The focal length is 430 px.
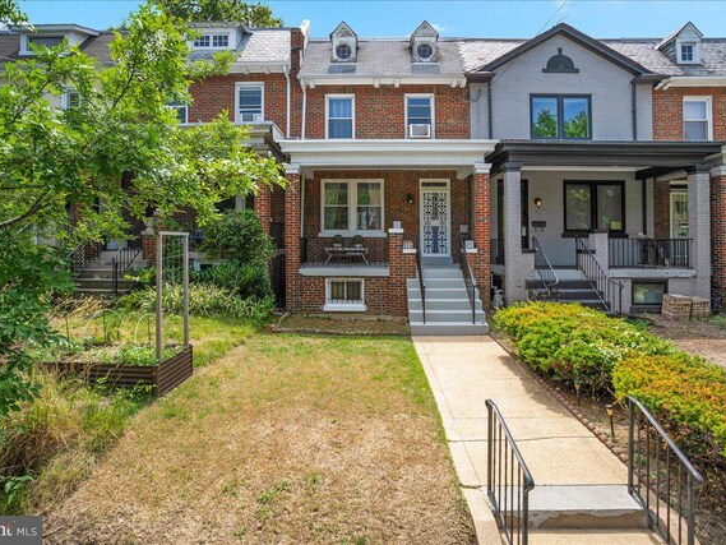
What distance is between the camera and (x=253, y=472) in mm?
4022

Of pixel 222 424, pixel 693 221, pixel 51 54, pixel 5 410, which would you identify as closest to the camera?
pixel 5 410

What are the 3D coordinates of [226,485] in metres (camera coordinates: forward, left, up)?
(3.84, 1.22, -1.90)

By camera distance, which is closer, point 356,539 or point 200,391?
point 356,539

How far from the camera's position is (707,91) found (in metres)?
14.5

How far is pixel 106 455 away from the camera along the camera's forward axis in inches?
168

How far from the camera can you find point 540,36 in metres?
14.0

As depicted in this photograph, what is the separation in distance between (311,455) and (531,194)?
12.6 m

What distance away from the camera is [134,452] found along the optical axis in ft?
14.3

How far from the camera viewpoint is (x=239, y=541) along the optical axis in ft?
10.7

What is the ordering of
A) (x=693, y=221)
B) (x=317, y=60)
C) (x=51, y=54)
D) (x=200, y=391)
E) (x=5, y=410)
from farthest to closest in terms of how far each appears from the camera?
(x=317, y=60) > (x=693, y=221) > (x=200, y=391) > (x=51, y=54) > (x=5, y=410)

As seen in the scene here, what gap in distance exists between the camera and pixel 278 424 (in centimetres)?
498

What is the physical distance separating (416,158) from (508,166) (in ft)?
8.43

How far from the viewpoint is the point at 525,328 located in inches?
277

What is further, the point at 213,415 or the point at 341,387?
the point at 341,387

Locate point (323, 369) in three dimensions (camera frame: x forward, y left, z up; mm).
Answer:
(7042, 648, -1586)

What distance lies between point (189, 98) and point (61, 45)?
1.34 meters

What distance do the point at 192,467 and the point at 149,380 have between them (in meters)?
1.96

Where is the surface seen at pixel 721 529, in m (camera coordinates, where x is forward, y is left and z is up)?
(3.37, -2.80, -2.00)

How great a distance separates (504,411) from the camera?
218 inches

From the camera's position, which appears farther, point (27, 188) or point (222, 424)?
point (222, 424)

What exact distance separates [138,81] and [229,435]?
3.80 m

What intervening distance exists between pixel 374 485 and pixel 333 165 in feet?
31.3
